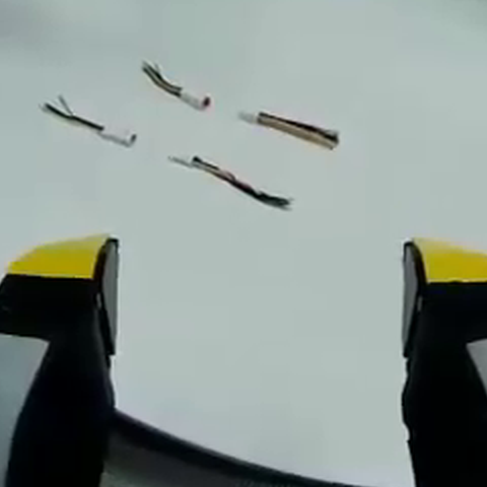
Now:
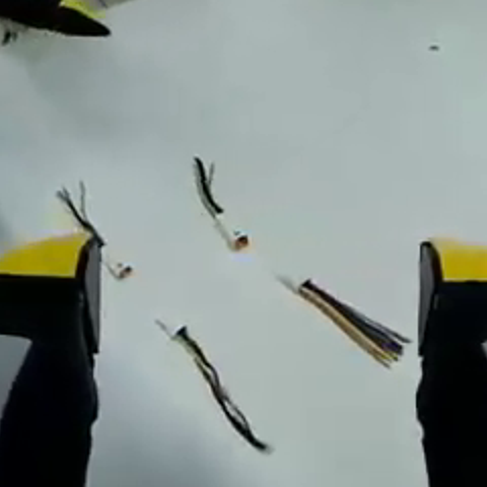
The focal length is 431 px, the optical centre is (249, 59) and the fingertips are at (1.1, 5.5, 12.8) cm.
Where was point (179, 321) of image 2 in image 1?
[190, 154]
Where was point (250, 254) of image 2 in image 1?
[212, 110]
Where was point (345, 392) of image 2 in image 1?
[317, 166]
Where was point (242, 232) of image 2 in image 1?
[206, 94]
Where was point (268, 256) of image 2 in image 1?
[227, 107]
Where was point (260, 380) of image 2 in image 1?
[261, 172]
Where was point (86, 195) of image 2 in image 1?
[67, 103]
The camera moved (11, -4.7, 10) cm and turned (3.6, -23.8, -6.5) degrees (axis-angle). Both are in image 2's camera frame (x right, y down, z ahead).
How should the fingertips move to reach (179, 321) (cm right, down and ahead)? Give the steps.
Match in image 1: (190, 154)
Lens distortion: large, but it has little effect on this depth
With the camera's turn undone = (190, 154) rotated by (-3.6, 23.8, 6.5) degrees = (360, 189)
Parallax in x = 360 - 179 = 181 px
Pixels from centre = 360 - 249 = 111 px
Depth = (focal length * move right - pixels from centre * move ahead) / parallax = (431 * 11 - 111 * 10) / 181 = (4741 - 1110) / 181 = 3631 / 181 = 20.1 cm
Right of the camera: about -3.8 cm
Down from the camera: about 14.3 cm
From the fingertips = (right, down, depth) - fingertips = (-3.8, 14.3, 20.1) - (1.1, 5.5, 12.8) = (-4.9, 8.8, 7.3) cm
Would the fingertips close on that exact spot? no
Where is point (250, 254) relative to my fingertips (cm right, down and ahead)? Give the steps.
Match in image 1: (212, 110)
Lens distortion: large, but it has little effect on this depth
With the camera's turn undone = (212, 110) rotated by (-3.6, 23.8, 6.5) degrees = (389, 147)
Parallax in x = 389 - 250 = 139 px
Pixels from centre = 389 - 249 = 140 px
Depth = (focal length * move right - pixels from centre * move ahead) / parallax = (431 * 11 - 140 * 10) / 139 = (4741 - 1400) / 139 = 3341 / 139 = 24.0 cm
Right of the camera: about 0.0 cm
Down from the camera: about 11.8 cm
From the fingertips = (right, down, depth) - fingertips = (0.0, 11.8, 24.0) - (1.1, 5.5, 12.8) = (-1.1, 6.3, 11.2) cm
Would the fingertips close on that exact spot? no
